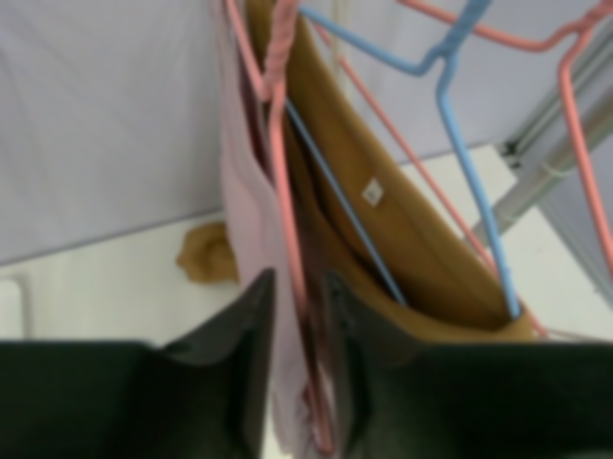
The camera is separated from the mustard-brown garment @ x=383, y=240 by 22.4 centimeters.
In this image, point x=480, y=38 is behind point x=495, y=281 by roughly 29.1 centimeters.
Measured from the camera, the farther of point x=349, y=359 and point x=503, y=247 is point x=503, y=247.
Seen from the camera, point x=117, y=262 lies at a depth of 51.8 centimeters.
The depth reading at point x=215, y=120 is 41.3 centimeters.
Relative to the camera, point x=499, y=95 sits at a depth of 57.6 centimeters.
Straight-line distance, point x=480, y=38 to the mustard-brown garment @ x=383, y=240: 37.0 centimeters.
